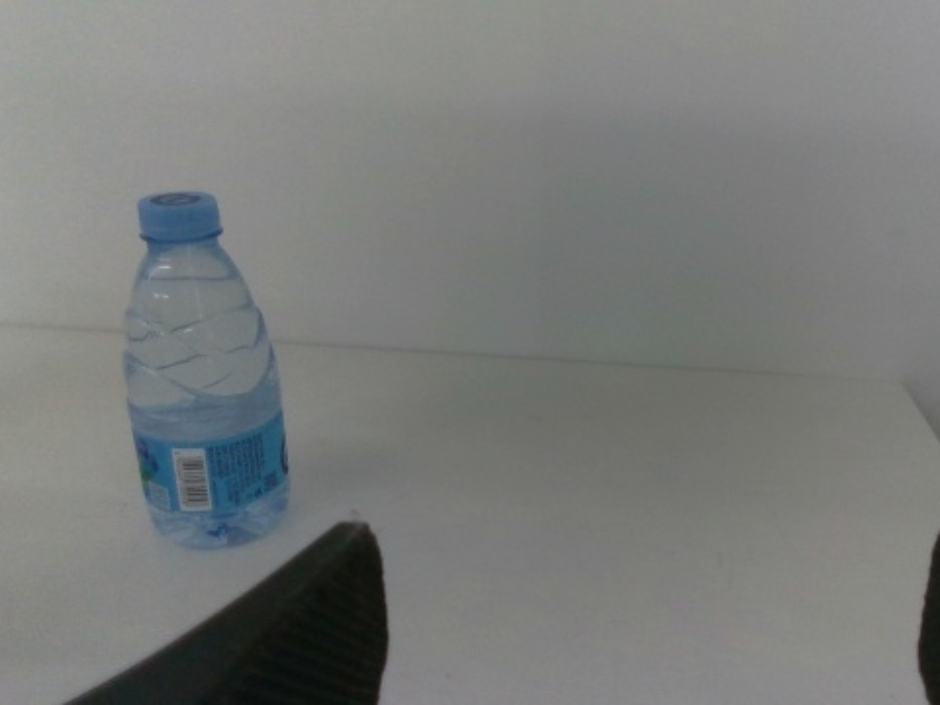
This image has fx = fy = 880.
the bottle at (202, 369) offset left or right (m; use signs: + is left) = +0.19
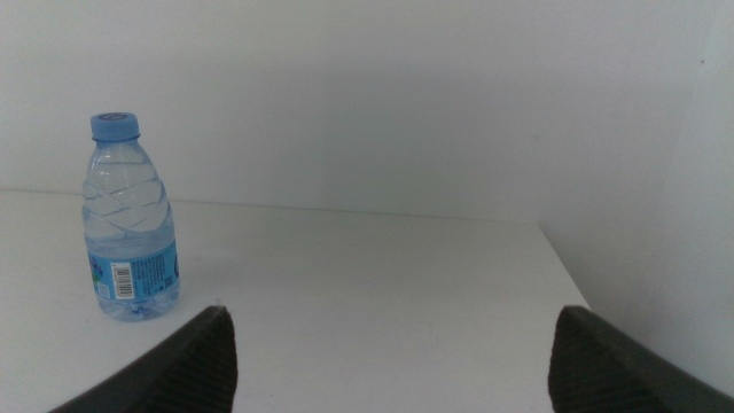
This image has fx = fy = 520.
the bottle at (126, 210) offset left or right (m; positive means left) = +0.19
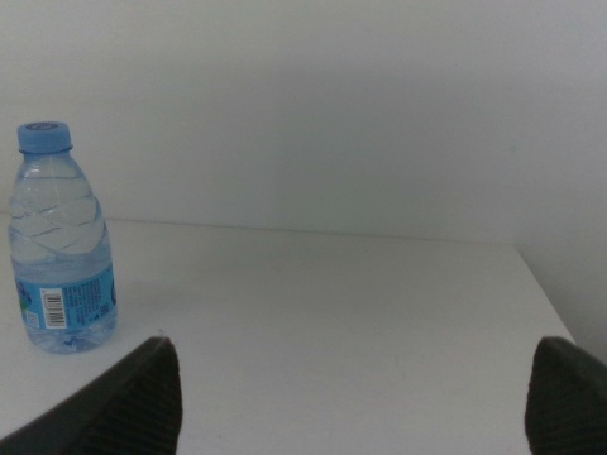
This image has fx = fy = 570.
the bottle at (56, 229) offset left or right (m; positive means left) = +0.19
